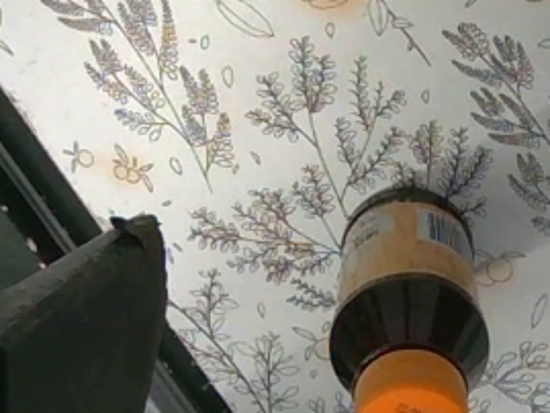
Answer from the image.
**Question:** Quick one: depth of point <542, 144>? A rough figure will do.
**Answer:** About 11 inches.

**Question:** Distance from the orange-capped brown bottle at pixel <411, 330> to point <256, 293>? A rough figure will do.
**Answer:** Roughly 4 inches in a straight line.

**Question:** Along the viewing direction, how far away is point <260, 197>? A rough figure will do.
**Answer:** Estimated at 12 inches.

